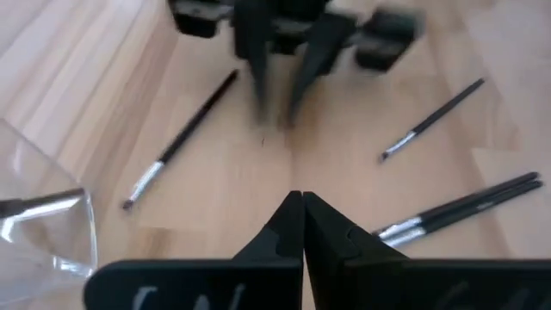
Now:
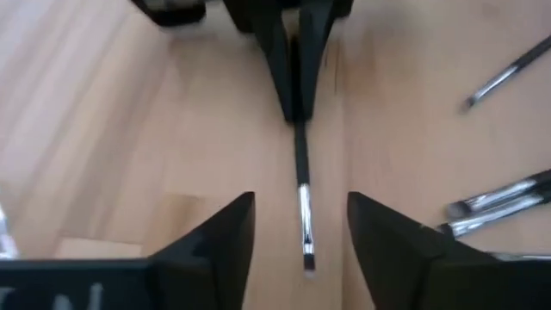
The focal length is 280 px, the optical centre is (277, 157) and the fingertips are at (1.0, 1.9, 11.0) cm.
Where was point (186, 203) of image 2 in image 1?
[160, 236]
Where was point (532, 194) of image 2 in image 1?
[420, 227]
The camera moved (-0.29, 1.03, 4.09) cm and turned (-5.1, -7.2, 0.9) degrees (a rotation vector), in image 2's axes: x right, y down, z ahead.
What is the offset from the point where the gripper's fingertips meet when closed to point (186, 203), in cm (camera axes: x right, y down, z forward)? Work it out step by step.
Same point in image 1: (160, 236)
Lens distortion: small
With the camera's turn undone = (160, 236) rotated by (5.1, 7.2, -0.9) degrees = (202, 208)
Disparity in x = 202 - 186 = 16 px
Pixels from centre = 202 - 277 = -75 px
Depth = (focal length · move right - pixels from centre · move ahead) / disparity = (280 · (-0.29) - (-75) · 4.09) / 16 = (-81.2 - (-306.75)) / 16 = 225.55 / 16 = 14.1 cm
Right of the camera = (x - centre x) · depth / focal length = (186 - 277) · 14.1 / 280 = -4.6 cm
Down from the camera = (y - centre y) · depth / focal length = (203 - 157) · 14.1 / 280 = 2.3 cm
From the fingertips = (right, down, depth) - fingertips = (-4.6, 2.3, 14.1) - (1.0, 1.9, 11.0) = (-5.6, 0.4, 3.1) cm
Would closing now pinch that exact spot? no
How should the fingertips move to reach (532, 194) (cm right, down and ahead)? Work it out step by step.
Same point in image 1: (420, 227)
Lens distortion: small
With the camera's turn undone = (420, 227) rotated by (5.1, 7.2, -0.9) degrees = (465, 203)
Disparity in x = 465 - 532 = -67 px
Pixels from centre = 465 - 277 = 188 px
Depth = (focal length · move right - pixels from centre · move ahead) / disparity = (280 · (-0.29) - 188 · 4.09) / (-67) = (-81.2 - 768.92) / (-67) = -850.12 / (-67) = 12.7 cm
Right of the camera = (x - centre x) · depth / focal length = (532 - 277) · 12.7 / 280 = 11.6 cm
Down from the camera = (y - centre y) · depth / focal length = (194 - 157) · 12.7 / 280 = 1.7 cm
From the fingertips = (right, down, depth) - fingertips = (11.6, 1.7, 12.7) - (1.0, 1.9, 11.0) = (10.6, -0.2, 1.7) cm
Would closing now pinch that exact spot? no
